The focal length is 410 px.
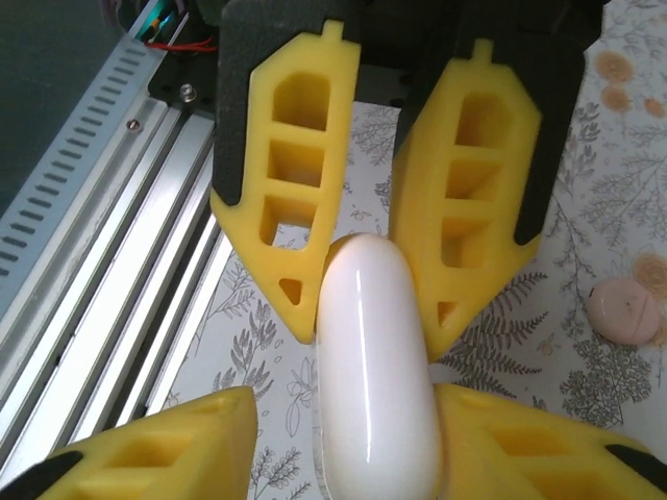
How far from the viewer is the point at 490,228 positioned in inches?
3.25

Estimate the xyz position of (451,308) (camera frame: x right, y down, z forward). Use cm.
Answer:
(2.4, 1.2, 8.6)

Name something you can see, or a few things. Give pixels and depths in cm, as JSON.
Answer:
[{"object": "pink disc", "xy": [625, 308], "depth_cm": 28.6}]

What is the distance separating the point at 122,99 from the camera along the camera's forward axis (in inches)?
13.07

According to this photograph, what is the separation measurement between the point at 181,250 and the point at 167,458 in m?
0.246

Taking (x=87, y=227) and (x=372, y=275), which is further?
(x=87, y=227)

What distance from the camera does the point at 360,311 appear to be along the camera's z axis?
0.076 m

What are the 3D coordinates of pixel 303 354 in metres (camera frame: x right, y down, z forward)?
(-0.022, 0.071, 0.276)

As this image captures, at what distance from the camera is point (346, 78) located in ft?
0.248

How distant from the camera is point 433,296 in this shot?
0.276 ft

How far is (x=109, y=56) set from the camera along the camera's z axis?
1.135 feet

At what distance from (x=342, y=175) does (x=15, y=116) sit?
14.19 inches

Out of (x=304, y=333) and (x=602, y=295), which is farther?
(x=602, y=295)

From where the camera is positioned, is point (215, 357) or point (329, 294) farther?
point (215, 357)

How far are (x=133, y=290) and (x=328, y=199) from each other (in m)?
0.249

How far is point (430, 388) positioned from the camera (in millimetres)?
74

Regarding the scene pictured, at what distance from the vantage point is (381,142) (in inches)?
13.44

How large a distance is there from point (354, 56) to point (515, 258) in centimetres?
5.1
